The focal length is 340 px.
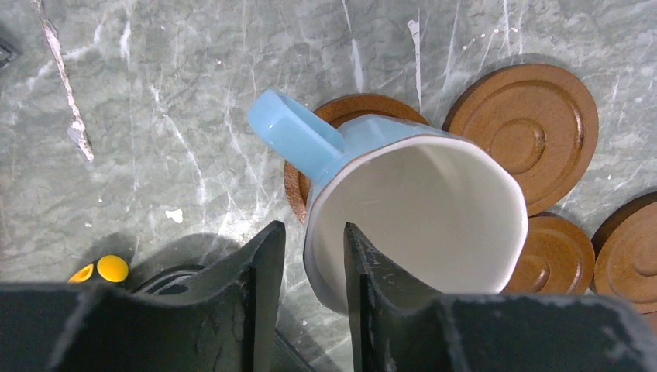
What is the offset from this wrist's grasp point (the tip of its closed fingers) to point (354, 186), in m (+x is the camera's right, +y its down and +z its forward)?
(0.023, -0.018, 0.060)

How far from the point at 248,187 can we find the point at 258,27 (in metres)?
0.105

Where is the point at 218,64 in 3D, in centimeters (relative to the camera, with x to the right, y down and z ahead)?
(-6.8, -7.8, 20.9)

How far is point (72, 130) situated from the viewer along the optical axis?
21.8cm

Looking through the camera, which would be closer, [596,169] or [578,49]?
[578,49]

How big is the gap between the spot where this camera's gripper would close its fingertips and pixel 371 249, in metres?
0.042

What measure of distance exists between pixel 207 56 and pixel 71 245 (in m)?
0.173

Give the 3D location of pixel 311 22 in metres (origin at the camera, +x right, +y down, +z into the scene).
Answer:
(-0.010, -0.101, 0.205)

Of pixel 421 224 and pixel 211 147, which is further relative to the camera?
pixel 211 147

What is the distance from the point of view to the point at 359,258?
0.104 metres

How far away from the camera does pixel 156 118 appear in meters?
0.218

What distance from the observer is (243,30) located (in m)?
0.204

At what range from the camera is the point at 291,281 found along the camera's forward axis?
10.50 inches

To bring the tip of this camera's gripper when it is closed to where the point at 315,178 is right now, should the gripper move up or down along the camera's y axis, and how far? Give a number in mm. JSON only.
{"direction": "up", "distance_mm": 21}

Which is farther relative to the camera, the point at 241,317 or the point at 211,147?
the point at 211,147

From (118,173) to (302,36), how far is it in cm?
15.5

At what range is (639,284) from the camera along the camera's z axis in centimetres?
27.8

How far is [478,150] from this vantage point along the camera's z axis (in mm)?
115

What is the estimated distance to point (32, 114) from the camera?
0.213 metres

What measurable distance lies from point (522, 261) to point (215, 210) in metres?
0.243

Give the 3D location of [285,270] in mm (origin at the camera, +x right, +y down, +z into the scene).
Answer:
(-33, 64, 263)

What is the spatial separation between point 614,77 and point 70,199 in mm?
388

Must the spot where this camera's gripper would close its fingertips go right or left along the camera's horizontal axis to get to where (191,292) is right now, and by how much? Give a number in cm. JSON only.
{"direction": "left", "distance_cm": 2.4}

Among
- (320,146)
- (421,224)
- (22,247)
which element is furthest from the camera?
(22,247)

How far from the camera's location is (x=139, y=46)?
203mm

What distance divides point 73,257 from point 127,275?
4.0cm

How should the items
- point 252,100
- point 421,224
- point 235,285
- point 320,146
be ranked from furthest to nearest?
point 252,100, point 421,224, point 320,146, point 235,285
